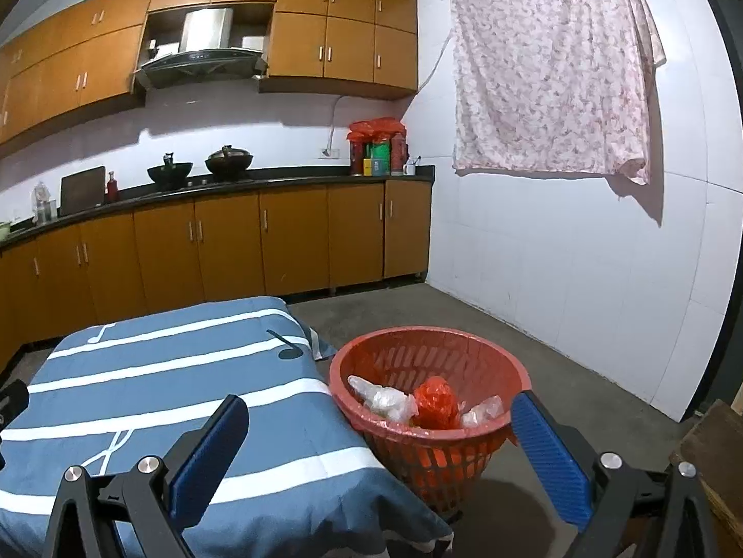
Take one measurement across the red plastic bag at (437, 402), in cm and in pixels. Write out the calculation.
Real span ≈ 5.1 cm
Edge pixels: (416, 402), (457, 402)
Span in the image = 457 - 416 = 41 px
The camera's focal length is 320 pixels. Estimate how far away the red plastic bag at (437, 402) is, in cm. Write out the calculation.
Distance = focal length · real span / span in the image = 320 · 5.1 / 41 = 39.8 cm
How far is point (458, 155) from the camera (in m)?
1.734
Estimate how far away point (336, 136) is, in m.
2.180
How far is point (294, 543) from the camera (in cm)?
20.1
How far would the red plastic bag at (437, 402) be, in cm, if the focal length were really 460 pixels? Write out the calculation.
Distance = focal length · real span / span in the image = 460 · 5.1 / 41 = 57.2 cm
